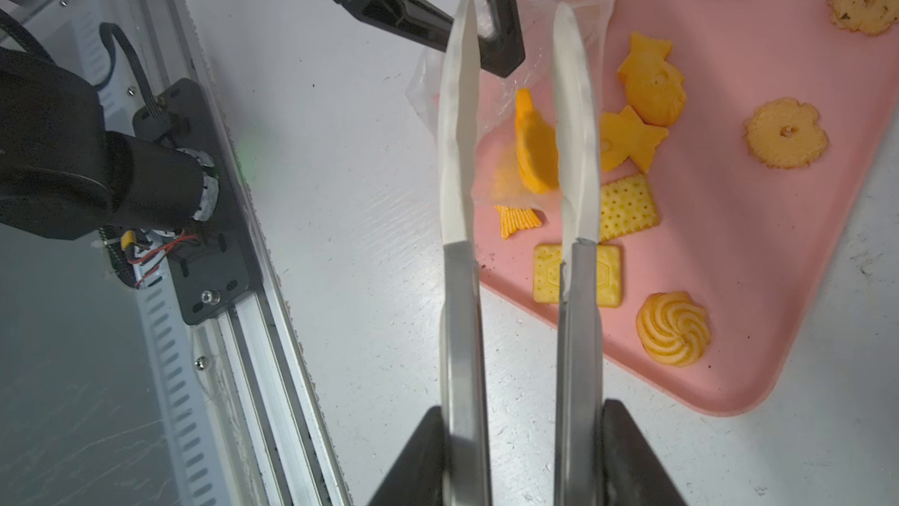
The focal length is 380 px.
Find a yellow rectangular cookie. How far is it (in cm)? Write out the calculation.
Position in the image: (629, 209)
Edge pixels: (615, 181), (631, 232)
Size in the image = sqrt((631 - 615)^2 + (232 - 181)^2) = 53 px
Real size: about 3.2 cm
Distance = focal length * real size / size in the image = 380 * 3.2 / 53 = 22.9 cm
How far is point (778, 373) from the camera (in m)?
0.207
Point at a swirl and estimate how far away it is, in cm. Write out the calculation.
Position in the image: (671, 322)
Edge pixels: (639, 335), (706, 323)
Size in the image = sqrt((706 - 639)^2 + (335 - 323)^2) = 68 px
Real size: about 3.8 cm
Distance = focal length * real size / size in the image = 380 * 3.8 / 68 = 21.2 cm
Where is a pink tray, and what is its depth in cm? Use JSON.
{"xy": [742, 244], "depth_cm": 22.7}
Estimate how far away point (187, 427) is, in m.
0.294
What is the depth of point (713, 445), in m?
0.216
